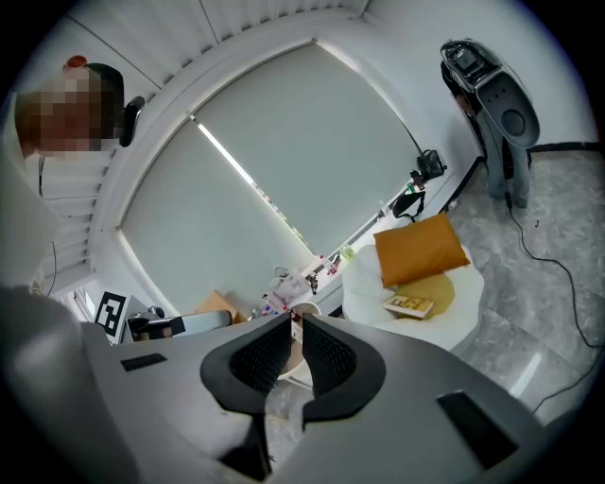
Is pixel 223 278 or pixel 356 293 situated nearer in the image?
pixel 356 293

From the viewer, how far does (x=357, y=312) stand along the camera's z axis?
669mm

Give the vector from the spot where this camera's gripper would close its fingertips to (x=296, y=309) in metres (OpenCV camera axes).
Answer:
(-0.036, 0.490, 0.982)

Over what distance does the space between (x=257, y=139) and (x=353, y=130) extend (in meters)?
0.880

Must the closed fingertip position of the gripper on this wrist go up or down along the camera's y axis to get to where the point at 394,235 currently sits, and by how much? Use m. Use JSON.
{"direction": "up", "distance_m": 0.096}

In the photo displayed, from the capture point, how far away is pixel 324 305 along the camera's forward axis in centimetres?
122.5

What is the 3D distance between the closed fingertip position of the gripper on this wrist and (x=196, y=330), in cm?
11.9

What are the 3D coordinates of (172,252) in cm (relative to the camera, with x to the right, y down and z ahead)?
(-134.8, 11.0, 119.2)

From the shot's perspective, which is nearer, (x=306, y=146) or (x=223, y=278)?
(x=306, y=146)

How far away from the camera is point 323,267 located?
4.643ft

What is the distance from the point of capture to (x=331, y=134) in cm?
109.9

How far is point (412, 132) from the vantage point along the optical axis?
112.3 centimetres

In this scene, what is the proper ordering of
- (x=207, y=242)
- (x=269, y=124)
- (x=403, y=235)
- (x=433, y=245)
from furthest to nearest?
(x=207, y=242), (x=269, y=124), (x=403, y=235), (x=433, y=245)

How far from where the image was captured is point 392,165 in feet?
3.957

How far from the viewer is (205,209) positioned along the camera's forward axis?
1.162m

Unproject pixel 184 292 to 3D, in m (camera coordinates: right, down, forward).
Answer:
(-1.314, 0.566, 1.297)

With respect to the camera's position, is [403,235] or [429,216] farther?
[429,216]

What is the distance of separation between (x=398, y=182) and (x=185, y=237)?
2.215m

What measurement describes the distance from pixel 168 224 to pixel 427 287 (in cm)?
216.3

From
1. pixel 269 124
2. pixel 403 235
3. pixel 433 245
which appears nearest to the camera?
pixel 433 245

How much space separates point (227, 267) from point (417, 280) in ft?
5.102

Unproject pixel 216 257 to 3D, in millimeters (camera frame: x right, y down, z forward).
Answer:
(-824, 149, 1270)

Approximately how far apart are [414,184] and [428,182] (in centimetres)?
15.7

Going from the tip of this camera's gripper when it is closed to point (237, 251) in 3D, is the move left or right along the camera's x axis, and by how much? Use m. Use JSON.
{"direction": "left", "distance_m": 0.598}

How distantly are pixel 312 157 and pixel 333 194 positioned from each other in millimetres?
371

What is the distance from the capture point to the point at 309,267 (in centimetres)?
142.1

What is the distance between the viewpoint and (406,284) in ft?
2.558
